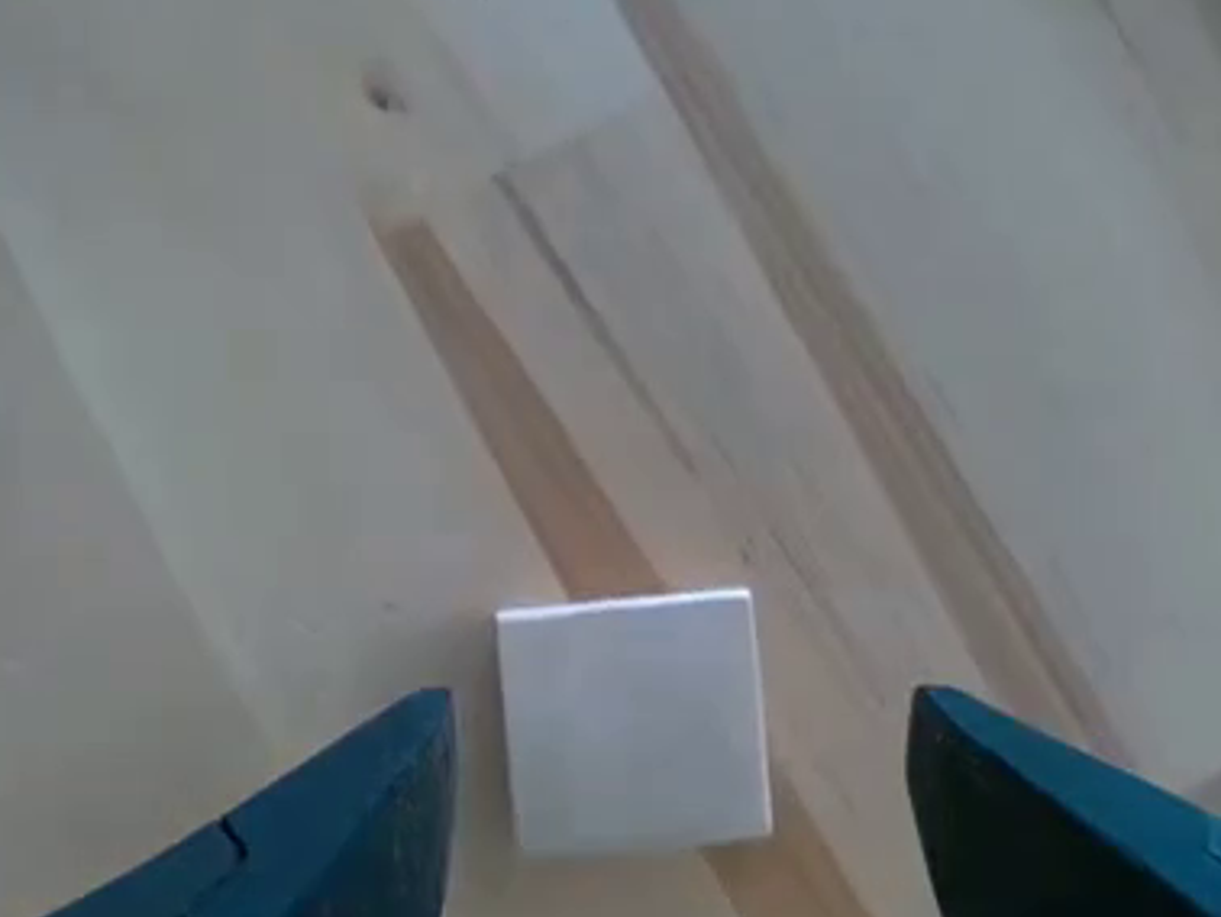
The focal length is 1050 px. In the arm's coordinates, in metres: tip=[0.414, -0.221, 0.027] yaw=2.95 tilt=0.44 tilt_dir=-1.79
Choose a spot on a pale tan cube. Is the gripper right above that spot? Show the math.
Pale tan cube: at (634, 721)
Spot straight below the gripper: (676, 711)
Gap right in the image ≈ -0.005 m
Gap up in the image ≈ -0.002 m
Image right, in the arm's axes = (cos(yaw), sin(yaw)) = (cos(2.95), sin(2.95)) = (-0.982, 0.190)
Image up, in the arm's axes = (-sin(yaw), cos(yaw)) = (-0.190, -0.982)
Move = gap right × image right + gap up × image up = -0.005 × (-0.982, 0.190) + (-0.002) × (-0.190, -0.982) = (0.005, 0.001) m
New position = tip + move = (0.414, -0.221) + (0.005, 0.001) = (0.419, -0.220) m
Length of the move = √(0.005² + 0.001²) = 0.005 m
Lined up (within 0.02 m)? 0.005 < 0.02, so yes
